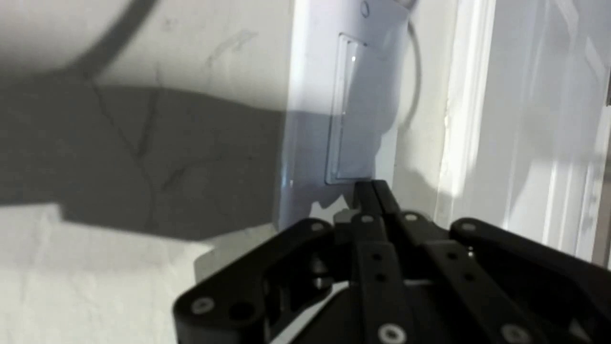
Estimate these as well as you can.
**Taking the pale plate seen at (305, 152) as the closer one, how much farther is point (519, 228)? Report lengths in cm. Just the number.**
31.5

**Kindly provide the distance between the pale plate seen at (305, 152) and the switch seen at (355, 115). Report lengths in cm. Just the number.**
3.5

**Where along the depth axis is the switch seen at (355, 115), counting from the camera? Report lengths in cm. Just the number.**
16.4

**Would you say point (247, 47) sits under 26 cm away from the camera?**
yes

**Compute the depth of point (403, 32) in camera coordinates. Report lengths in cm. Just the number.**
18.5

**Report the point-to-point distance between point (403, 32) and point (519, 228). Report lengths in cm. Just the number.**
38.7

